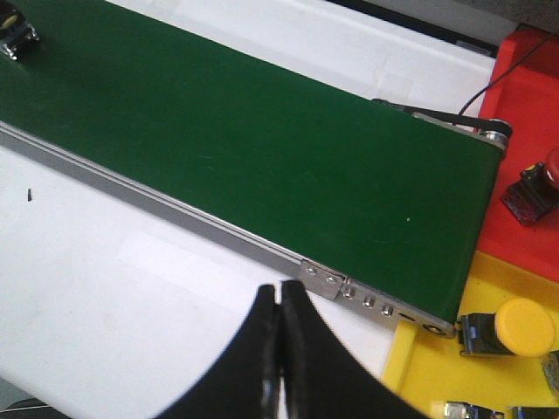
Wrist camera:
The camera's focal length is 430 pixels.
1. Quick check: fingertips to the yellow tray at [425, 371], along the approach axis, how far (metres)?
0.168 m
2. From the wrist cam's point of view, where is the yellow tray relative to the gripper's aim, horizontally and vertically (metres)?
right 0.114 m, then down 0.172 m
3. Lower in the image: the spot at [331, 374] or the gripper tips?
the spot at [331, 374]
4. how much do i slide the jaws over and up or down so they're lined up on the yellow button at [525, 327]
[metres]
right 0.157 m, then down 0.102 m
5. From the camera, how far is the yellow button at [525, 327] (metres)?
0.276 m
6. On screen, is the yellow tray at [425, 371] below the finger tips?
yes
